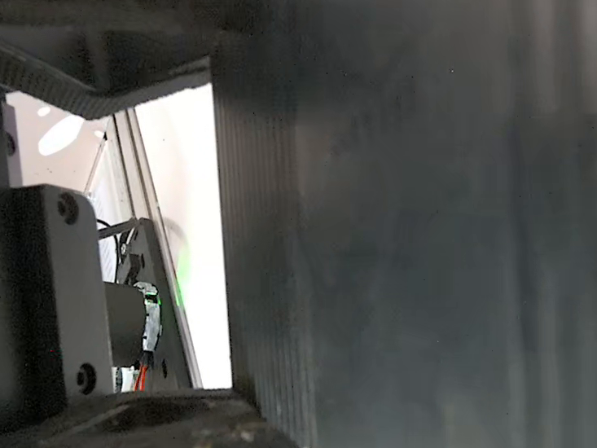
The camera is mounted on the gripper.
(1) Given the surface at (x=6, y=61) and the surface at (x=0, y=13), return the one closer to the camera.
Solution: surface at (x=0, y=13)
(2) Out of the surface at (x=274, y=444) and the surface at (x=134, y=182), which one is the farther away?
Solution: surface at (x=134, y=182)
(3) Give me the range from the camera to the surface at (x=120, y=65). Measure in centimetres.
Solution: 13.7
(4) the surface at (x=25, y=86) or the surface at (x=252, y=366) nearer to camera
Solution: surface at (x=252, y=366)
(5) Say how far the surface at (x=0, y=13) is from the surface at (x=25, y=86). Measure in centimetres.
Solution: 3.6
